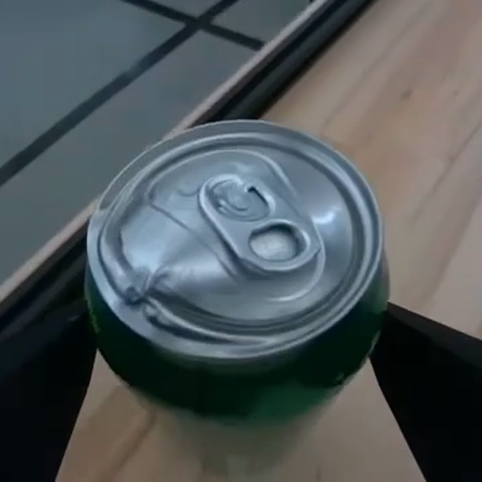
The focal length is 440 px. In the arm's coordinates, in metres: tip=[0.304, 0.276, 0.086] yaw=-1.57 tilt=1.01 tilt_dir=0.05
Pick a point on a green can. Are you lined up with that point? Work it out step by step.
Green can: pixel (233, 261)
Spot straight below the gripper: (237, 320)
Error right in the picture ≈ 0.000 m
Error up in the picture ≈ -0.009 m (measured in the arm's xy plane; from this camera angle, the point appears above the landing spot)
Picture right, in the arm's axes = (cos(yaw), sin(yaw)) = (cos(-1.57), sin(-1.57)) = (0.001, -1.000)
Picture up, in the arm's axes = (-sin(yaw), cos(yaw)) = (1.000, 0.001)
Move = error right × picture right + error up × picture up = 0.000 × (0.001, -1.000) + (-0.009) × (1.000, 0.001) = (-0.009, 0.000) m
Target = tip + move = (0.304, 0.276) + (-0.009, 0.000) = (0.295, 0.276) m
Length of the move = √((-0.009)² + 0.000²) = 0.009 m
Lined up (within 0.02 m)? 0.009 < 0.02, so yes
